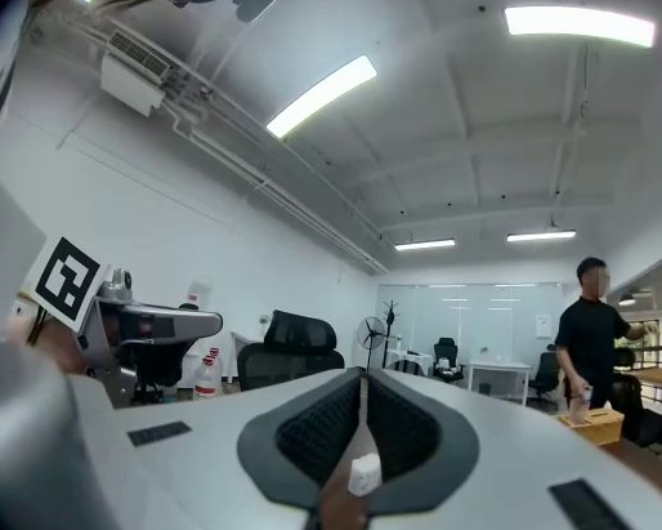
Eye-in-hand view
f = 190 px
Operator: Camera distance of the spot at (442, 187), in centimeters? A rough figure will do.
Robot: 311 cm
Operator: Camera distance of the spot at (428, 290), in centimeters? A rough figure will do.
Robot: 417 cm
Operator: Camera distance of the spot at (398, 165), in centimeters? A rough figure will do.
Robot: 274 cm
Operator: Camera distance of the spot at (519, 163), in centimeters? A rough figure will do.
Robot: 196 cm
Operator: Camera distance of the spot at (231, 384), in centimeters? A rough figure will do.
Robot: 234 cm
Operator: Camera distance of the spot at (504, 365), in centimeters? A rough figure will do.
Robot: 214 cm
